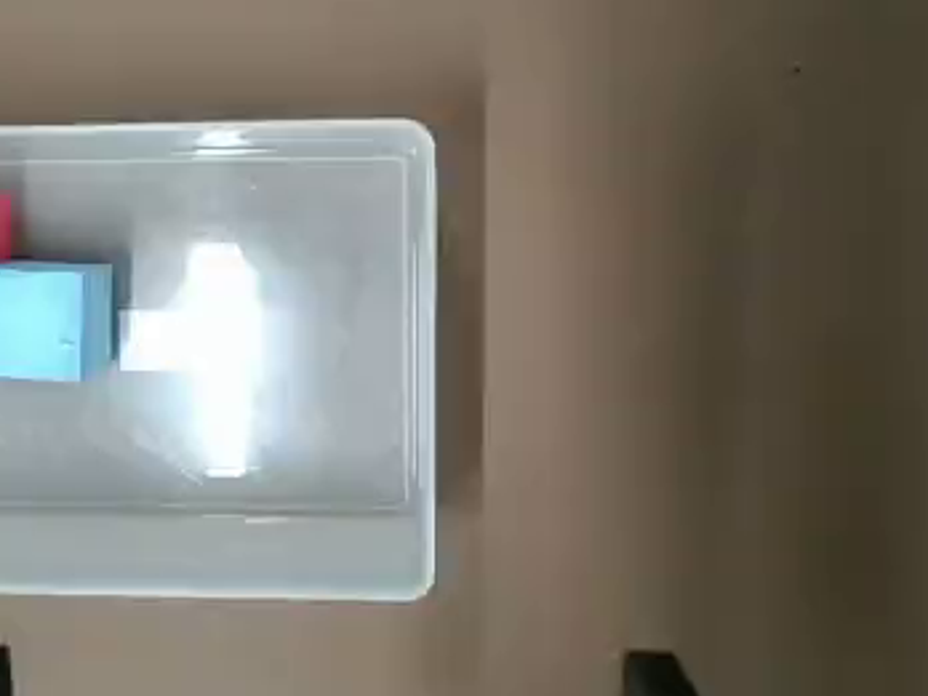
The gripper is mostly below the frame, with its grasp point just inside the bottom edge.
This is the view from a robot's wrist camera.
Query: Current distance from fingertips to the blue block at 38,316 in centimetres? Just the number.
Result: 44.1
